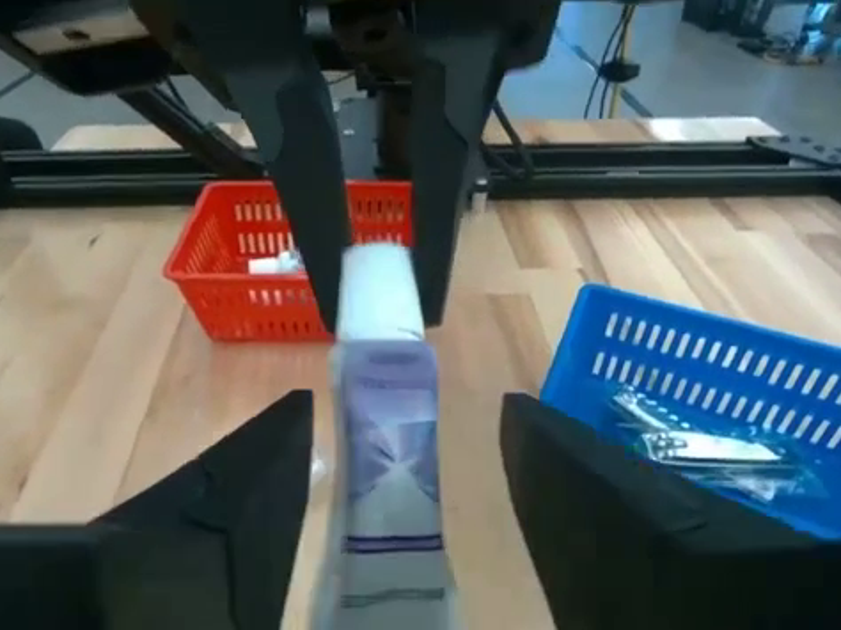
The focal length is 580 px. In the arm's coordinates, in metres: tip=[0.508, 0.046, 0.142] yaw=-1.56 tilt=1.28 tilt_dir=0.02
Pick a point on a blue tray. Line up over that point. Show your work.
Blue tray: at (840, 401)
Spot straight below the gripper: (421, 409)
Gap right in the picture: about 0.209 m
Gap up in the picture: about 0.112 m
Picture right, in the arm's axes = (cos(yaw), sin(yaw)) = (cos(-1.56), sin(-1.56)) = (0.011, -1.000)
Picture up, in the arm's axes = (-sin(yaw), cos(yaw)) = (1.000, 0.011)
Move = gap right * picture right + gap up * picture up = 0.209 * (0.011, -1.000) + 0.112 * (1.000, 0.011) = (0.114, -0.208) m
Goal = tip + move = (0.508, 0.046) + (0.114, -0.208) = (0.622, -0.162) m
Length of the move = sqrt(0.114^2 + (-0.208)^2) = 0.237 m
Lined up to begin with (within 0.02 m)? 0.237 >= 0.02, so no
